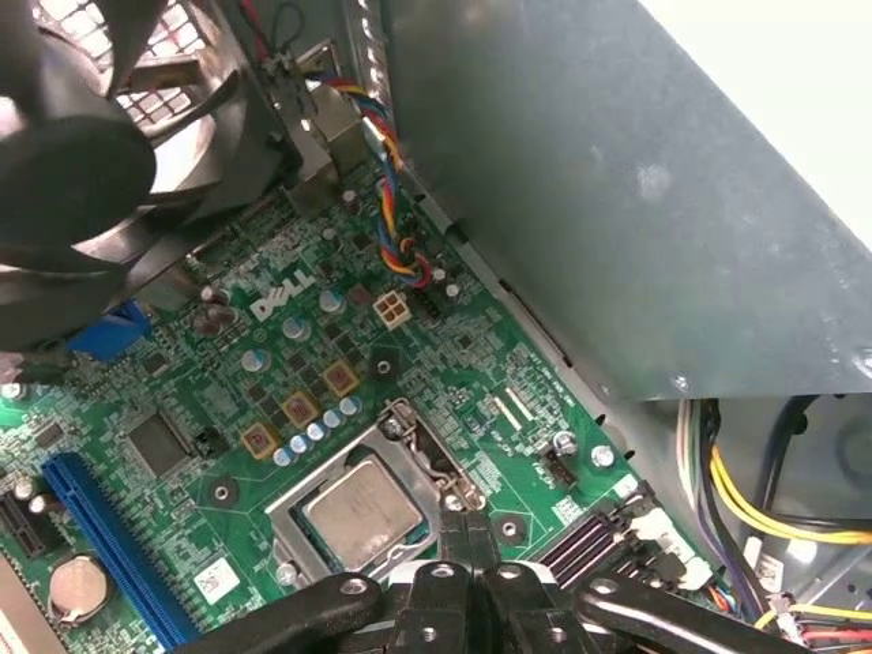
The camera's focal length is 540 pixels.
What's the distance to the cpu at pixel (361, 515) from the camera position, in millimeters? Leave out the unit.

190

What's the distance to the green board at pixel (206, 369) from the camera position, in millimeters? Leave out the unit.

202

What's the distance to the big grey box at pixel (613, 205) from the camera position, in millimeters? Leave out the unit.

108

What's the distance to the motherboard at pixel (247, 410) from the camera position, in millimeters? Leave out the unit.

200

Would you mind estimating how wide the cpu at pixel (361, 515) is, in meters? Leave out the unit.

0.032

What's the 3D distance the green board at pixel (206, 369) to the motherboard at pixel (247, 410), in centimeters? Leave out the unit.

2.2

